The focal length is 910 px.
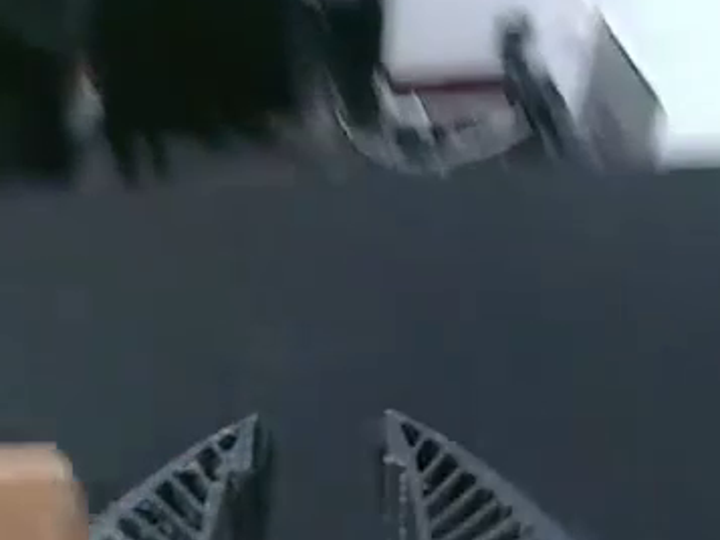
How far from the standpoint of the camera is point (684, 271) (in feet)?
1.249

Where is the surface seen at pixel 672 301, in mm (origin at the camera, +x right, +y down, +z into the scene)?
(127, 13, 370)

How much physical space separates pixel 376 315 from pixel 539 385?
0.217 feet

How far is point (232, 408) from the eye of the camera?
0.318 m

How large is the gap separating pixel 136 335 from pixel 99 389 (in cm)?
2.6

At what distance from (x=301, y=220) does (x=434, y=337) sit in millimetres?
79

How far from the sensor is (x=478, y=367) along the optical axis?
1.114 ft

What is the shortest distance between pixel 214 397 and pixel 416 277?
9.4cm

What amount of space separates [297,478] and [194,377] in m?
0.056

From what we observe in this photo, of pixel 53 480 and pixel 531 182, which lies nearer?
pixel 53 480

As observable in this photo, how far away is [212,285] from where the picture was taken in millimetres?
357

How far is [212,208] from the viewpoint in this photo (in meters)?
0.387

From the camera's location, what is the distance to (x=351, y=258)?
0.365m

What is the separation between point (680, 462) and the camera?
1.039 ft

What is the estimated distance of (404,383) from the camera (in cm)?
32.8

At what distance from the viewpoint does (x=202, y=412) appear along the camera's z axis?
1.039 feet

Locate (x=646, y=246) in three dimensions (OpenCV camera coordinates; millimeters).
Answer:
(122, -10, 390)

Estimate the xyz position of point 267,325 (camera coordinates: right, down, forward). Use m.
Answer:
(-0.035, 0.021, 0.343)

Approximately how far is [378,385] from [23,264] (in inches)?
6.09

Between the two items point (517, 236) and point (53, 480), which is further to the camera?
point (517, 236)
